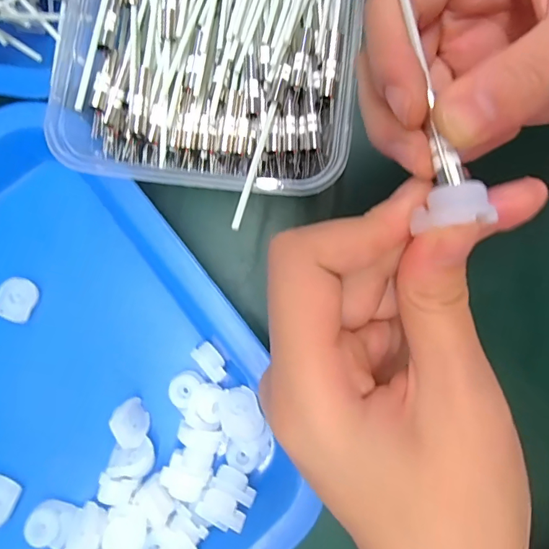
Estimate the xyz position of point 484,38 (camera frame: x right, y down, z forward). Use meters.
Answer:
(0.068, -0.077, 0.133)

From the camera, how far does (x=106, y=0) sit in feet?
0.561

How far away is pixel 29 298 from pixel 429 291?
183mm

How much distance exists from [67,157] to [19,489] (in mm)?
150

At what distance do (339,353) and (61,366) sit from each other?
167 mm

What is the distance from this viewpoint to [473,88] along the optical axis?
103 millimetres

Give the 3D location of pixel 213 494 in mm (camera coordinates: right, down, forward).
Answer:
(-25, 87, 200)

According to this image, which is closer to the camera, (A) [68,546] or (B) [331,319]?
(B) [331,319]

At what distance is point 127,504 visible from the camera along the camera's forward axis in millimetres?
203

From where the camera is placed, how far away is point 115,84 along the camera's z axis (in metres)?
0.179

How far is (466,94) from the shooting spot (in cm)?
10.3

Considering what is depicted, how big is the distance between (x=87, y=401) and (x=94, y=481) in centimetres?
3.3

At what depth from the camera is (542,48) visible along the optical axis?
103 millimetres

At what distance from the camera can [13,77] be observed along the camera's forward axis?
0.637 ft

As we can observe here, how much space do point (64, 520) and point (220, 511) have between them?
7.1 centimetres

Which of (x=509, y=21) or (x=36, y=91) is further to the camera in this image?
(x=36, y=91)

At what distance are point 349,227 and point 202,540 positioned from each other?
0.156 metres

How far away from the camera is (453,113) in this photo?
0.102 meters

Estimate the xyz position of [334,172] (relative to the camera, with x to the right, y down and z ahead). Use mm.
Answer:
(22, -38, 160)

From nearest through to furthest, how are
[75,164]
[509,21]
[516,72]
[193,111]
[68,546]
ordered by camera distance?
[516,72]
[509,21]
[75,164]
[193,111]
[68,546]

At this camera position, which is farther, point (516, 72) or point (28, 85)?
point (28, 85)

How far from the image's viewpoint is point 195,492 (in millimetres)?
201

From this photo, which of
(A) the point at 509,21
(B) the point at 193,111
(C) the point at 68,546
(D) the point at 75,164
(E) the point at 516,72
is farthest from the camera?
(C) the point at 68,546
